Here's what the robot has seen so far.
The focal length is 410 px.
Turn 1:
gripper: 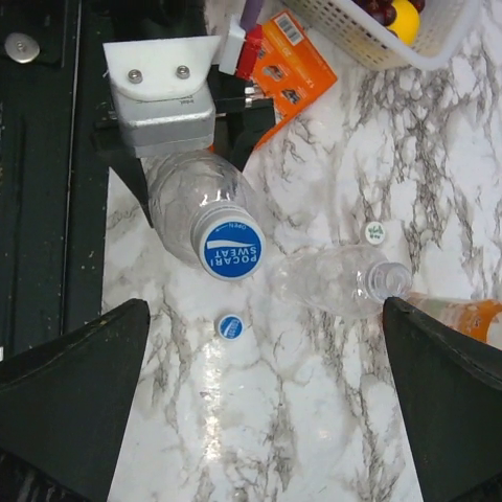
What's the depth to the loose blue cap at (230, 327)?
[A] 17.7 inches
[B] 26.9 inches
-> [A] 17.7 inches
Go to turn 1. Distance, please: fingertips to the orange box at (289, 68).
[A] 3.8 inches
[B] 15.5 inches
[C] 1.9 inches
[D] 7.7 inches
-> [B] 15.5 inches
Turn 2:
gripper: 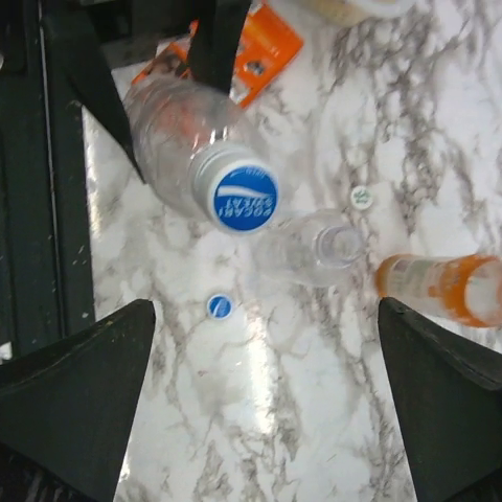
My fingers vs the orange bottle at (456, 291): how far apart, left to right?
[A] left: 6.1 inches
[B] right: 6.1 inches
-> [B] right: 6.1 inches
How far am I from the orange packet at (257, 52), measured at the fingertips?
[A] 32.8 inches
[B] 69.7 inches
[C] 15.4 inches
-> [C] 15.4 inches
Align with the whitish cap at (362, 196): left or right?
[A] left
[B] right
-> [B] right
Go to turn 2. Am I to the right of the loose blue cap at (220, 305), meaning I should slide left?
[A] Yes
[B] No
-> [A] Yes
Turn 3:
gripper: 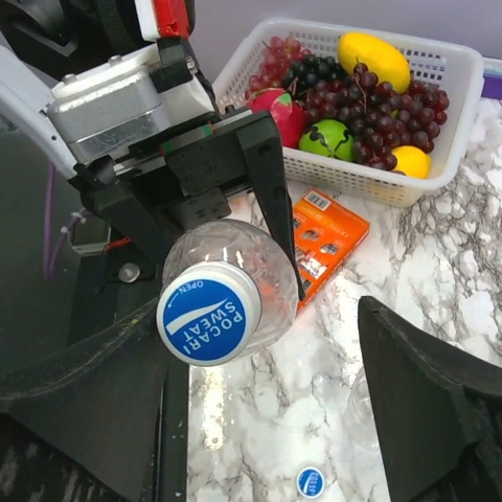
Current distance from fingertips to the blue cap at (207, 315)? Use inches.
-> 1.3 inches
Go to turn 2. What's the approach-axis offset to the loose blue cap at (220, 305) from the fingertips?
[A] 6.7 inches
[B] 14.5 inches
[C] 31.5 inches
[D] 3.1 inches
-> [A] 6.7 inches
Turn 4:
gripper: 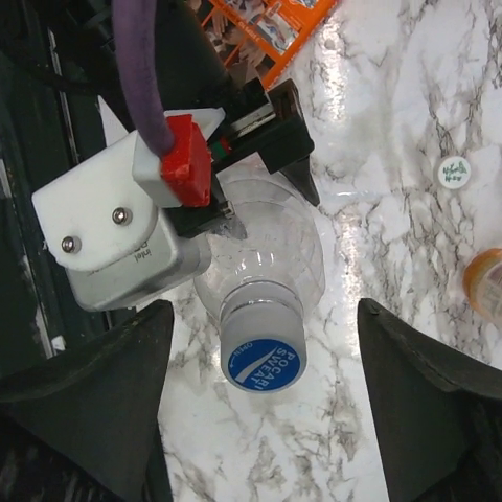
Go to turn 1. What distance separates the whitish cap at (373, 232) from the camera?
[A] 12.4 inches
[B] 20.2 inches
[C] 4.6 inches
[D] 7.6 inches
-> [B] 20.2 inches
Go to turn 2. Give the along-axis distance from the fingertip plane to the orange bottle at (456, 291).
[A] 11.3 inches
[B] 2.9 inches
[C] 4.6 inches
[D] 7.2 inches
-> [C] 4.6 inches
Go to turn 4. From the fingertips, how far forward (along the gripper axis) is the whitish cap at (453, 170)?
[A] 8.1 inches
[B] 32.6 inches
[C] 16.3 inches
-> [A] 8.1 inches
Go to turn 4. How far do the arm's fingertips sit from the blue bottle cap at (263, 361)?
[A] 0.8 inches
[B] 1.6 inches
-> [A] 0.8 inches
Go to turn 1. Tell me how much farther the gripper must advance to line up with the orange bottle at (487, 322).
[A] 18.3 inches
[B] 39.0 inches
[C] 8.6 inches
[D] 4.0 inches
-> [D] 4.0 inches
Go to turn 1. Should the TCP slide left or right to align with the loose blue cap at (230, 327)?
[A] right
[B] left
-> [B] left
